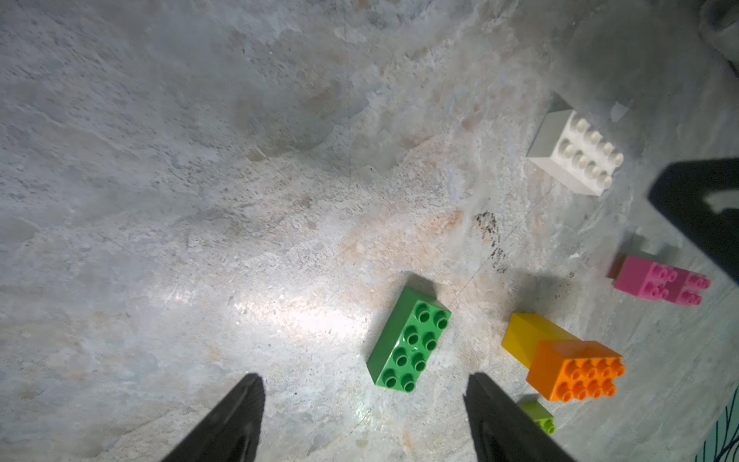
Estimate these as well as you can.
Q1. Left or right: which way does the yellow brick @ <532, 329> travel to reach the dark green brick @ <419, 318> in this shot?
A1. left

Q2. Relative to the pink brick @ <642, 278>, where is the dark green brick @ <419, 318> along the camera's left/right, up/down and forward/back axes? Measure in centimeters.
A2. left: 21.0cm, down: 1.6cm, back: 5.9cm

